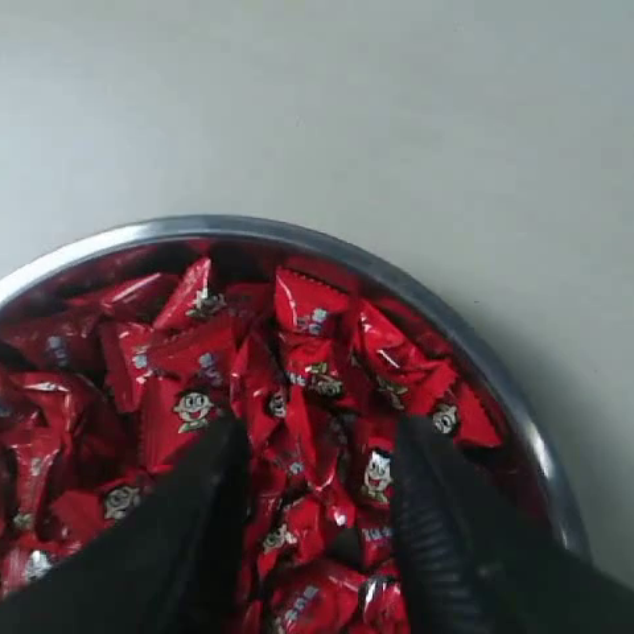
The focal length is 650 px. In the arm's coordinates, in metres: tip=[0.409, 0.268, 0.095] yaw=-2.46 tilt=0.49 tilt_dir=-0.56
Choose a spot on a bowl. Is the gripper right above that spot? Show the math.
Bowl: at (155, 245)
Going straight down, the gripper lands at: (363, 419)
Gap right in the image ≈ -0.070 m
Gap up in the image ≈ 0.055 m
Image right, in the arm's axes = (cos(yaw), sin(yaw)) = (cos(-2.46), sin(-2.46)) = (-0.777, -0.630)
Image up, in the arm's axes = (-sin(yaw), cos(yaw)) = (0.630, -0.777)
Move = gap right · image right + gap up · image up = -0.070 · (-0.777, -0.630) + 0.055 · (0.630, -0.777) = (0.089, 0.001) m
New position = tip + move = (0.409, 0.268) + (0.089, 0.001) = (0.498, 0.269) m
Length of the move = √(0.089² + 0.001²) = 0.089 m
Lined up (within 0.02 m)? 0.089 ≥ 0.02, so no
